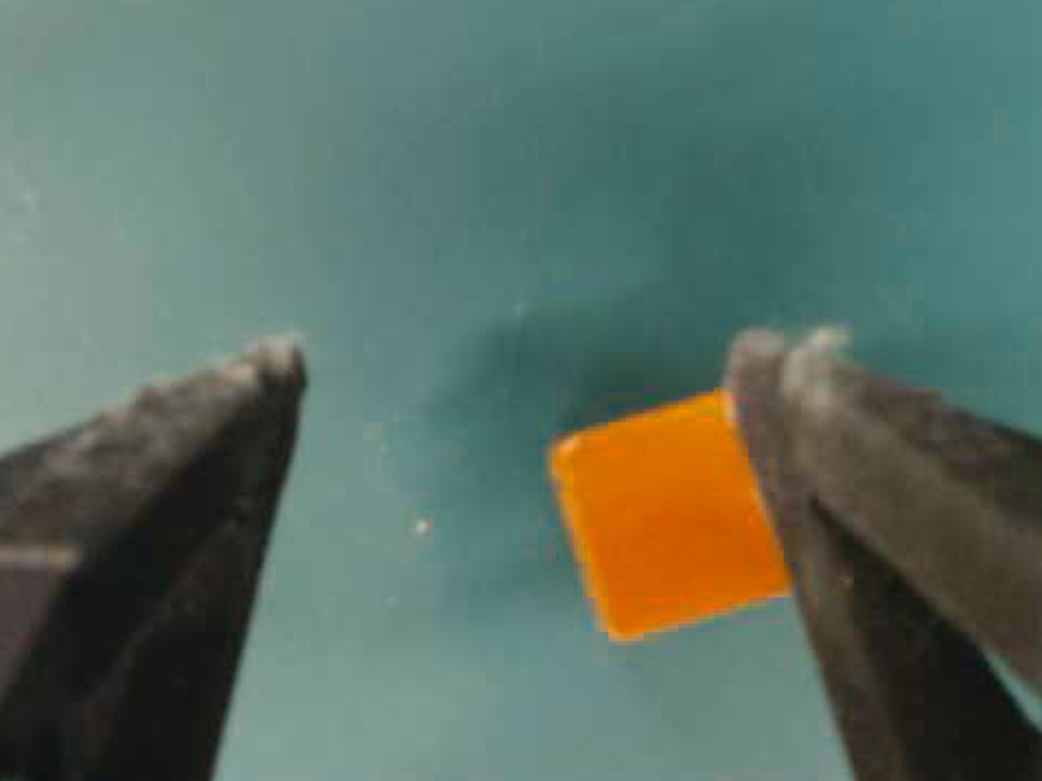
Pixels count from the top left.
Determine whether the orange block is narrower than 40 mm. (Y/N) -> Y
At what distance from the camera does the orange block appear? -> It's roughly 154 mm from the lens.
